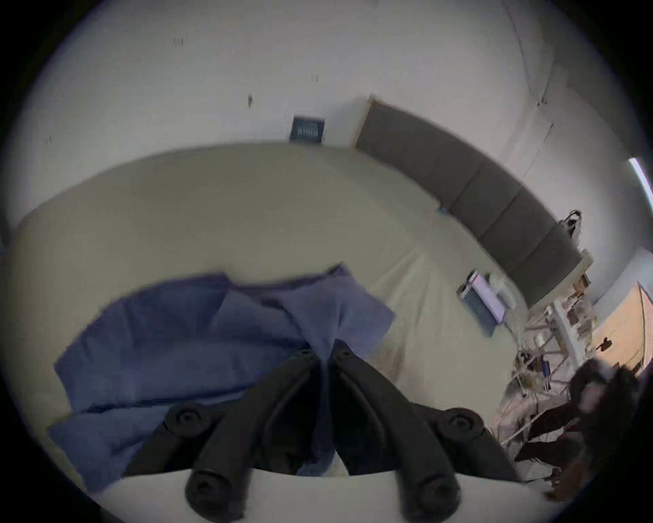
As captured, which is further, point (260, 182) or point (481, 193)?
point (481, 193)

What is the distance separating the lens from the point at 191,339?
15.4 cm

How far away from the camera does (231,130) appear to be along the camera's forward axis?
24.87 inches

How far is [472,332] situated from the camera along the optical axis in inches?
11.63

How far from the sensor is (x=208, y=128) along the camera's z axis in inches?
22.15

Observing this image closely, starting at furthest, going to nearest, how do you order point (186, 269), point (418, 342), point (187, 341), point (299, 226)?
point (299, 226)
point (418, 342)
point (186, 269)
point (187, 341)

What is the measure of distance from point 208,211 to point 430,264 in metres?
0.444

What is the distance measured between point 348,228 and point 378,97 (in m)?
0.862

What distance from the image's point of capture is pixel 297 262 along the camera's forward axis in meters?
0.276

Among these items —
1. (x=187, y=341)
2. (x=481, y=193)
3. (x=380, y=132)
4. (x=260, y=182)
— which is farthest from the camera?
(x=380, y=132)

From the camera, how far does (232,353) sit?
155 mm

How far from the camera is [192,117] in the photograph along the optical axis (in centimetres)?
48.4

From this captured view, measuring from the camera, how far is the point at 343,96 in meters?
0.746

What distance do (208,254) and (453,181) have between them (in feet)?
2.484

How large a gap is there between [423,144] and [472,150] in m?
0.204

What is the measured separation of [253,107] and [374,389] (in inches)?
37.08

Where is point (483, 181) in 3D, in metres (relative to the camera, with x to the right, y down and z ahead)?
(0.533, -0.274, 0.474)

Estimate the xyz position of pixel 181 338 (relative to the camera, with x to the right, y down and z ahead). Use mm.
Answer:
(-151, 79, 153)

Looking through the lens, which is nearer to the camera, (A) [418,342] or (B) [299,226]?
(A) [418,342]

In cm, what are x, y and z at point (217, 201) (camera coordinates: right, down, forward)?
(-20.2, -11.2, 30.9)

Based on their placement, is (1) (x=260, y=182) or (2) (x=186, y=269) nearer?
(2) (x=186, y=269)

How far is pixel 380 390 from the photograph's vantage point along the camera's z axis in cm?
6.3

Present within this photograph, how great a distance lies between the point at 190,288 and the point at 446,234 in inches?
23.07
